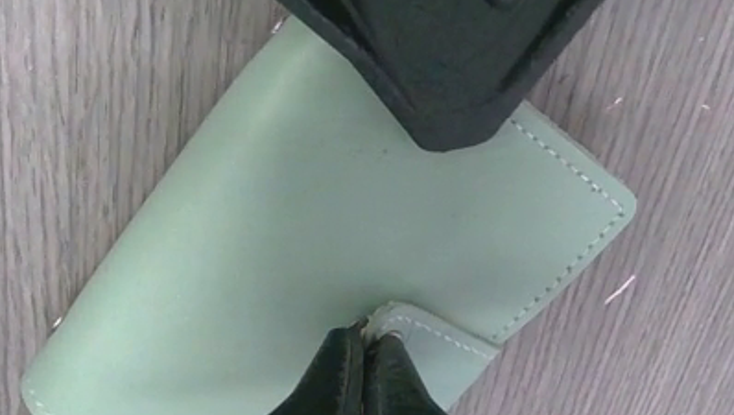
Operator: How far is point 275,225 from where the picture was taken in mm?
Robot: 148 mm
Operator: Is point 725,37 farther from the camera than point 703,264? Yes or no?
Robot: No
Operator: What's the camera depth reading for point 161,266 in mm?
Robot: 151 mm
